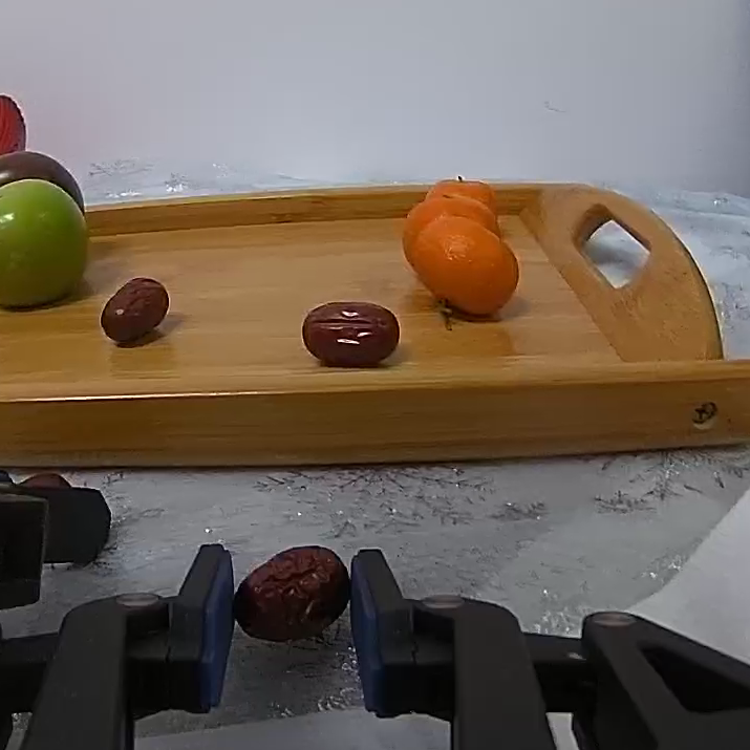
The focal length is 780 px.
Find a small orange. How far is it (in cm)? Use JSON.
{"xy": [461, 262], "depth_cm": 28.0}
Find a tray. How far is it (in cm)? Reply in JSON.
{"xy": [152, 394], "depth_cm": 21.8}
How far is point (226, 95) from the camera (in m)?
0.74
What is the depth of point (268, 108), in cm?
74.4
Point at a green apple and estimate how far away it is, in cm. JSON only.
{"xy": [24, 234], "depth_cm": 32.7}
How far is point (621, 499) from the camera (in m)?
0.20
